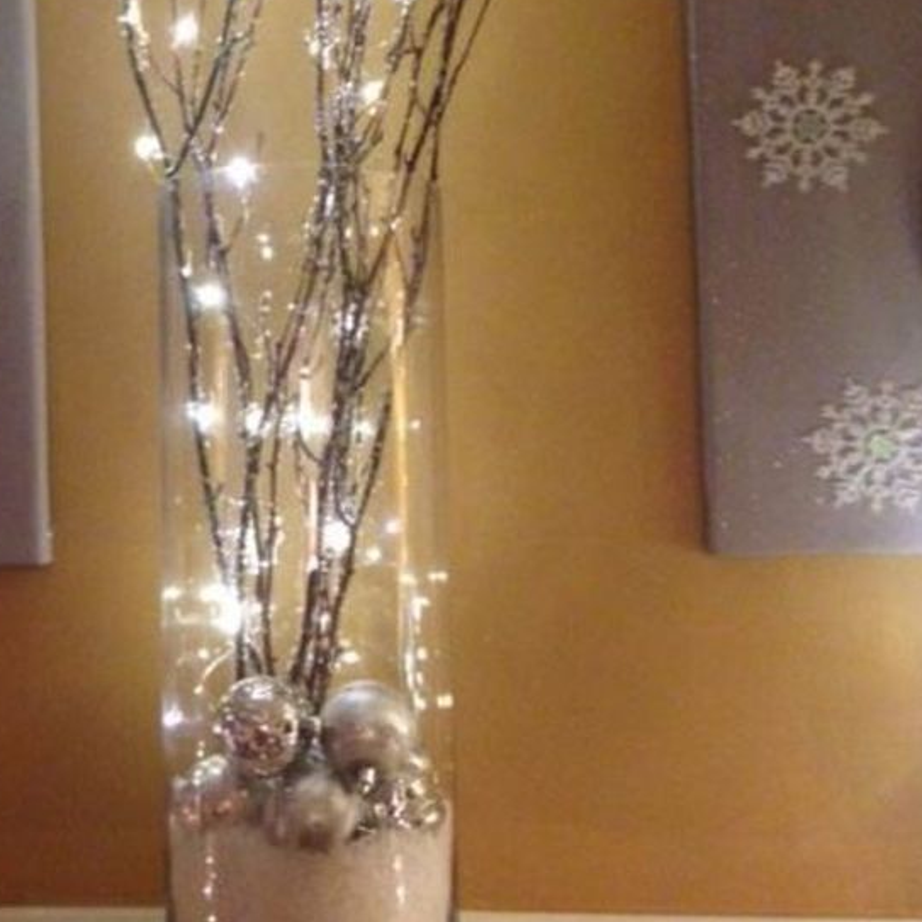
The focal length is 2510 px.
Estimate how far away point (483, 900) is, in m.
1.447
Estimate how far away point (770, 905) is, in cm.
142.0
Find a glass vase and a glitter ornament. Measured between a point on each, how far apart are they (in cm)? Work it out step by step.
Glass vase: at (303, 600), depth ~ 134.3 cm
Glitter ornament: at (262, 724), depth ~ 126.4 cm
Difference across the image ~ 6.0 cm
Depth difference = 134.3 - 126.4 = 7.9 cm
Distance = sqrt(difference across the image**2 + depth difference**2) = sqrt(6.0**2 + 7.9**2) = 9.9 cm
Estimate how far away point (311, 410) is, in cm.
135.2
